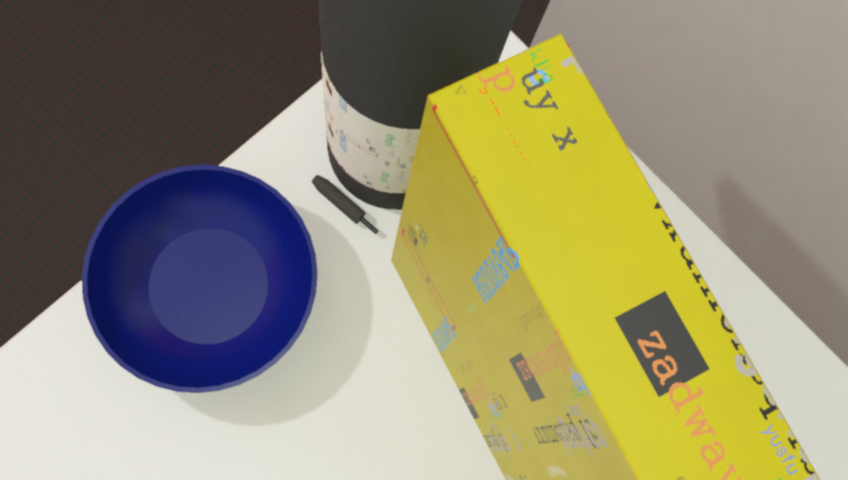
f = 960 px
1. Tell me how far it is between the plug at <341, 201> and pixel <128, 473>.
20.7 cm
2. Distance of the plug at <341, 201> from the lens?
60.4 cm
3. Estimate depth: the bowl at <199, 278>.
59.2 cm
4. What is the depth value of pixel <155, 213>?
58.6 cm
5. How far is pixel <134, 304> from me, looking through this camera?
58.0 cm
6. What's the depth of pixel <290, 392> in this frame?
58.5 cm
